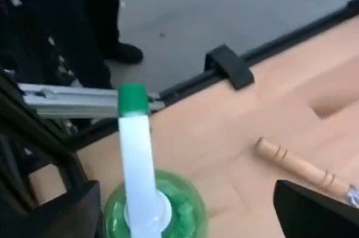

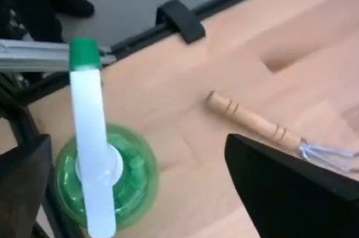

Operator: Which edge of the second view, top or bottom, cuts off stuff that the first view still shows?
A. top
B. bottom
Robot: A
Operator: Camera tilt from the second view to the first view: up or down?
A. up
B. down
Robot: A
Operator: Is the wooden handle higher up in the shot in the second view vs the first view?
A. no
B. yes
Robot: B
